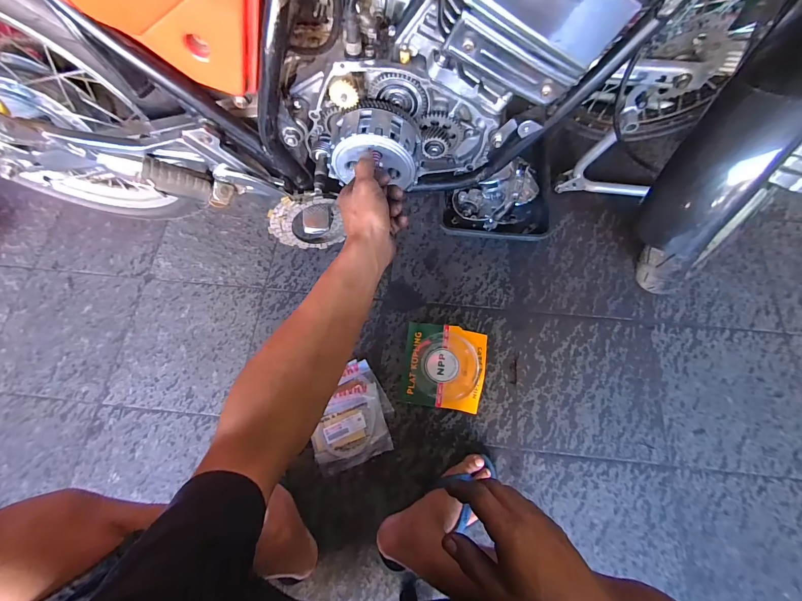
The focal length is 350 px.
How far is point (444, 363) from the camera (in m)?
0.74
